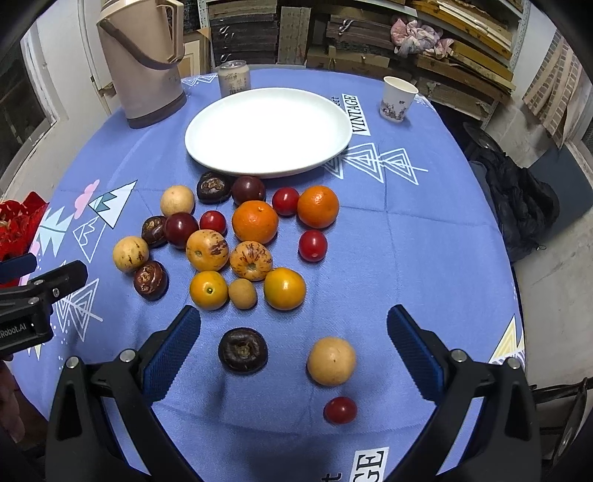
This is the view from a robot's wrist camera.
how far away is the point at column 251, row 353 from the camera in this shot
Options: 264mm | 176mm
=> 176mm
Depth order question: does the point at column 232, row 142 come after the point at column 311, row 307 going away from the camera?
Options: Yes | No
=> Yes
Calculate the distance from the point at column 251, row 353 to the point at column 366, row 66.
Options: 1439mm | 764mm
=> 1439mm
